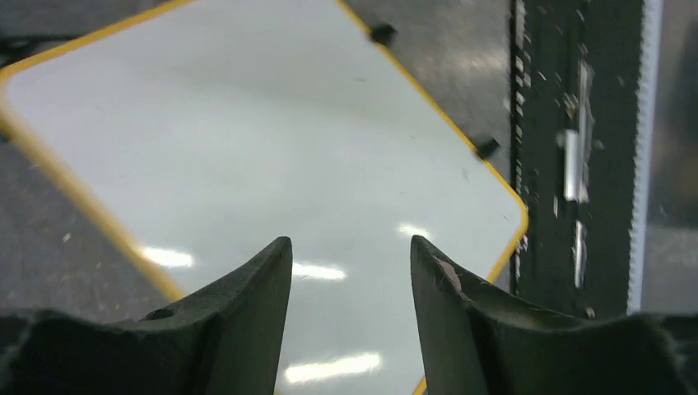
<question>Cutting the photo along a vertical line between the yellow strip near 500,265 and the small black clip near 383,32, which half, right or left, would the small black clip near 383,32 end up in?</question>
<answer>Left</answer>
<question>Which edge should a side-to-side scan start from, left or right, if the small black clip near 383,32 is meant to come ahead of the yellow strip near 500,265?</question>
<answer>Left</answer>
